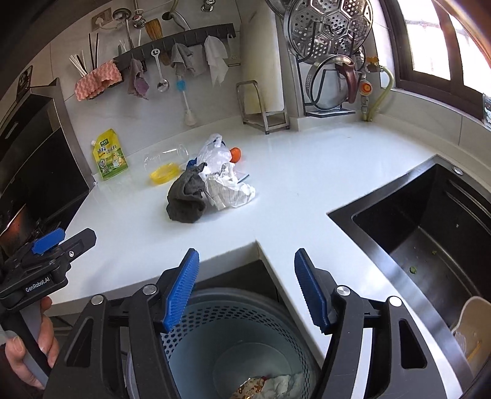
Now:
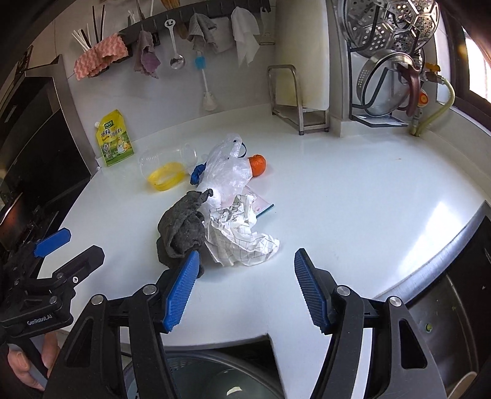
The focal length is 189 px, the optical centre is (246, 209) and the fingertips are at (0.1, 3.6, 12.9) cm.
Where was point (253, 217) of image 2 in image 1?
[235, 179]
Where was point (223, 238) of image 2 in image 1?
[217, 185]
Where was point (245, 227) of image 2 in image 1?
[230, 181]
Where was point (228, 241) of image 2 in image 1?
[220, 186]
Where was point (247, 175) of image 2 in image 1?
[228, 156]
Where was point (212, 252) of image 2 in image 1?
[209, 198]
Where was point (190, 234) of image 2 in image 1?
[195, 185]
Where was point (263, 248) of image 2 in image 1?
[244, 190]
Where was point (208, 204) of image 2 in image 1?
[204, 173]
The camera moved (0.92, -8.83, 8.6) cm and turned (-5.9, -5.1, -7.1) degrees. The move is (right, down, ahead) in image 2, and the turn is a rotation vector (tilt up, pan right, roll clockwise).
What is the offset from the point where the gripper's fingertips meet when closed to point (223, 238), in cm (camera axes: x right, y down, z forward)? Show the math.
Same point in image 1: (217, 185)
Lens distortion: small
Without the rotation = (217, 185) rotated by (5.9, 5.1, 7.1) degrees = (238, 163)
Parallax in y = 163 - 238 = -75 px
Pixels from centre = 163 - 209 = -46 px
Depth = (focal length × move down - pixels from centre × move ahead) / parallax = (189 × (-8.83) - (-46) × 8.6) / (-75) = (-1668.87 - (-395.6)) / (-75) = -1273.27 / (-75) = 17.0 cm
Right of the camera = (x - centre x) × depth / focal length = (223 - 246) × 17.0 / 189 = -2.1 cm
Down from the camera = (y - centre y) × depth / focal length = (238 - 209) × 17.0 / 189 = 2.6 cm
Offset = (right, down, depth) - fingertips = (-2.1, 2.6, 17.0) - (0.1, 3.6, 12.9) = (-2.2, -1.0, 4.1) cm
Between the fingers? no
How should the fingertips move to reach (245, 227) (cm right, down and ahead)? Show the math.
Same point in image 1: (230, 181)
Lens distortion: small
Without the rotation = (230, 181) rotated by (5.9, 5.1, 7.1) degrees = (252, 160)
Parallax in y = 160 - 227 = -67 px
Pixels from centre = 160 - 209 = -49 px
Depth = (focal length × move down - pixels from centre × move ahead) / parallax = (189 × (-8.83) - (-49) × 8.6) / (-67) = (-1668.87 - (-421.4)) / (-67) = -1247.47 / (-67) = 18.6 cm
Right of the camera = (x - centre x) × depth / focal length = (245 - 246) × 18.6 / 189 = -0.1 cm
Down from the camera = (y - centre y) × depth / focal length = (227 - 209) × 18.6 / 189 = 1.8 cm
Offset = (right, down, depth) - fingertips = (-0.1, 1.8, 18.6) - (0.1, 3.6, 12.9) = (-0.2, -1.8, 5.7) cm
Between the fingers? no
